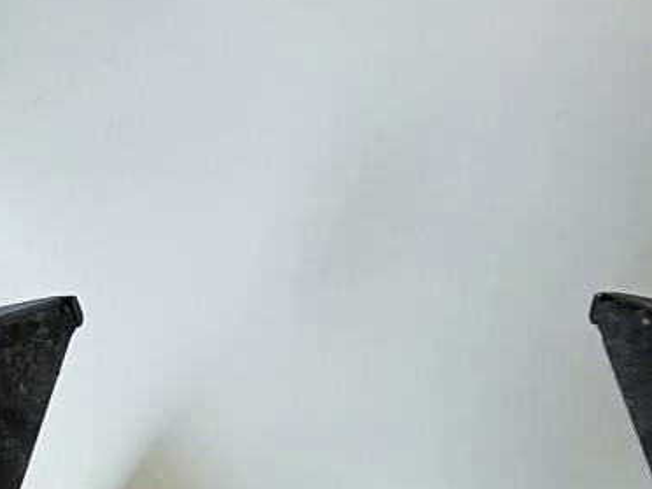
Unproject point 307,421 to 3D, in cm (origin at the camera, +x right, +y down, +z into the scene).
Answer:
(-0.4, 4.2, 12.2)

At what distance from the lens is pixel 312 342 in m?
0.13

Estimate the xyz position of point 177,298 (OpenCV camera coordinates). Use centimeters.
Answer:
(-4.5, 1.6, 15.8)

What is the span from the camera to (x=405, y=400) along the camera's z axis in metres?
0.12

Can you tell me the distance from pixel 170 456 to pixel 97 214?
10.4cm

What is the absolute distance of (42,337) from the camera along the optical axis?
0.09m

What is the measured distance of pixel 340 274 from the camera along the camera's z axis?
0.14m

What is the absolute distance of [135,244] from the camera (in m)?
0.18

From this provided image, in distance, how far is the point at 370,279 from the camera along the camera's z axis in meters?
0.14

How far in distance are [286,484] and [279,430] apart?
0.01 meters

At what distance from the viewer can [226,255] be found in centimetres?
16.1

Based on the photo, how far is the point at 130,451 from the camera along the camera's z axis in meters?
0.13

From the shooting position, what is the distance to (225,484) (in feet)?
0.39

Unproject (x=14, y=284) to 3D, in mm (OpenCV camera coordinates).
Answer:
(-113, 15, 191)

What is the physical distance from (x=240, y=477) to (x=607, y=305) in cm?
8.5

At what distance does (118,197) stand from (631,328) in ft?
0.56
